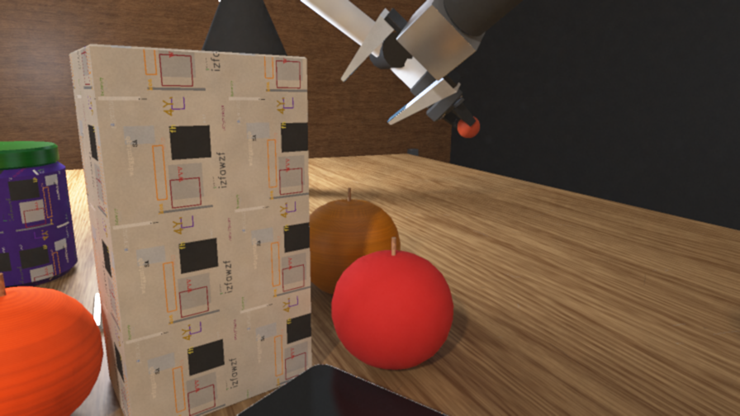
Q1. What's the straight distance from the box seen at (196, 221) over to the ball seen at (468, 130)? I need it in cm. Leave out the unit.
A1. 69.8

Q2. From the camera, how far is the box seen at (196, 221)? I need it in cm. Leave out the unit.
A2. 21.8

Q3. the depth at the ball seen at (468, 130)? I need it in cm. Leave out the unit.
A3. 85.3

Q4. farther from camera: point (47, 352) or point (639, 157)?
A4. point (639, 157)

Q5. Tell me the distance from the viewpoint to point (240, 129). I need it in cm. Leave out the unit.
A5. 22.2

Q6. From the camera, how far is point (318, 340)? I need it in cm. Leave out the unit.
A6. 31.3

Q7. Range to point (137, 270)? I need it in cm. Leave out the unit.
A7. 20.6

